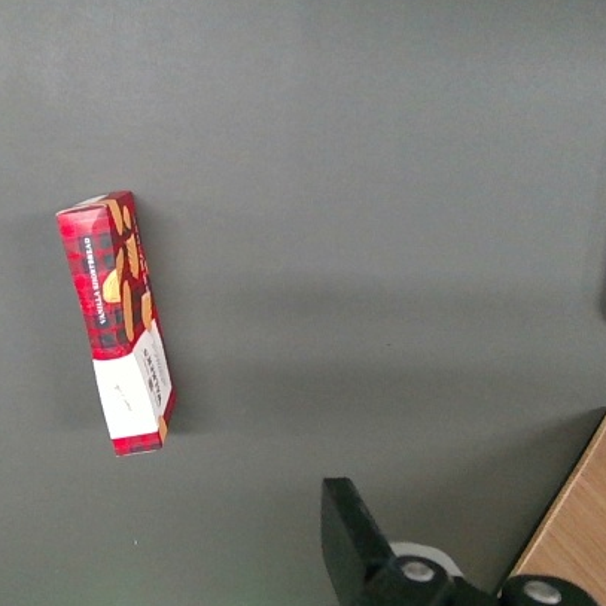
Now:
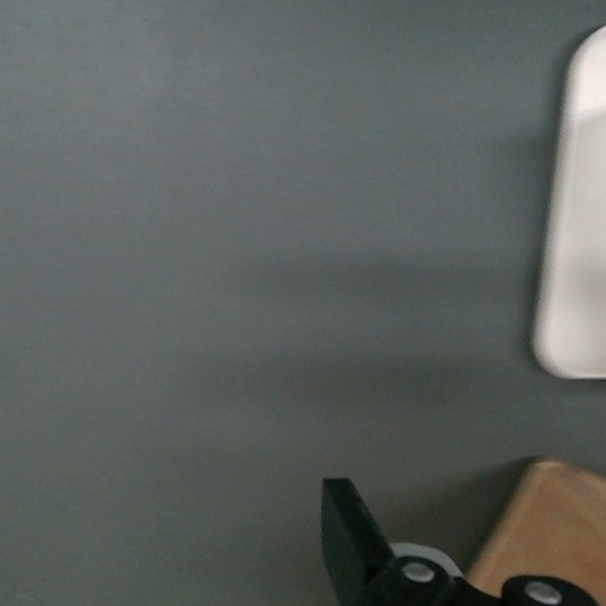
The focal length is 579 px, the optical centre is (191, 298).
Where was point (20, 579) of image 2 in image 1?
[132, 525]
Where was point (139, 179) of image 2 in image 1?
[274, 156]
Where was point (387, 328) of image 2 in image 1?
[484, 291]
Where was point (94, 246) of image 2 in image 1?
[229, 215]
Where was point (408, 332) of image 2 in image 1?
[502, 295]
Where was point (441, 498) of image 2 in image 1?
[522, 445]
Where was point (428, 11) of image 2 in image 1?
[536, 14]
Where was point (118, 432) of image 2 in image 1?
[236, 385]
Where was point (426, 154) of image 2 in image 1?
[527, 138]
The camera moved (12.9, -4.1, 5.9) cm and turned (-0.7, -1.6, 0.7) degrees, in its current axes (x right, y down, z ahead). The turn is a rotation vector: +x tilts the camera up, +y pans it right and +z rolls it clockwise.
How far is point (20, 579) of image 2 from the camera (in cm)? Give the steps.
Match in image 1: (132, 525)
Lens distortion: small
Corrected for the turn = (132, 525) rotated by (0.7, 1.6, -0.7) degrees = (151, 517)
Parallax in x = 151 - 20 = 131 px
Pixels from centre = 151 - 191 = -40 px
Depth = (focal length × move right - pixels from centre × move ahead) / parallax = (579 × 12.9 - (-40) × 5.9) / 131 = (7469.1 - (-236)) / 131 = 7705.1 / 131 = 58.8 cm
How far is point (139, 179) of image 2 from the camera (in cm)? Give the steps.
Match in image 1: (274, 156)
Lens distortion: small
Corrected for the turn = (274, 156) rotated by (0.7, 1.6, -0.7) degrees = (289, 147)
Parallax in x = 289 - 139 = 150 px
Pixels from centre = 289 - 191 = 98 px
Depth = (focal length × move right - pixels from centre × move ahead) / parallax = (579 × 12.9 - 98 × 5.9) / 150 = (7469.1 - 578.2) / 150 = 6890.9 / 150 = 45.9 cm
